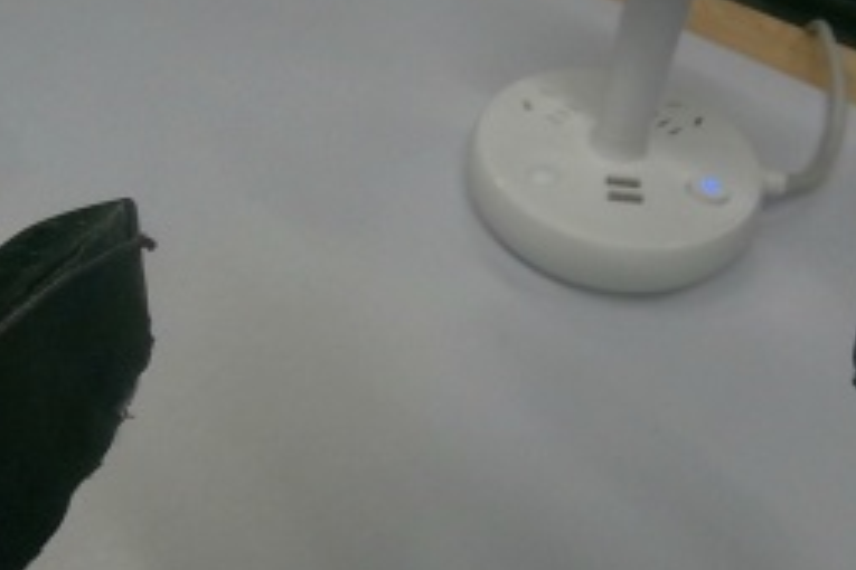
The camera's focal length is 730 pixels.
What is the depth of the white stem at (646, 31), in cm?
25.1
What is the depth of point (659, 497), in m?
0.22
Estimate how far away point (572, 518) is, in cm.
21.4
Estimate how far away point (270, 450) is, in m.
0.23
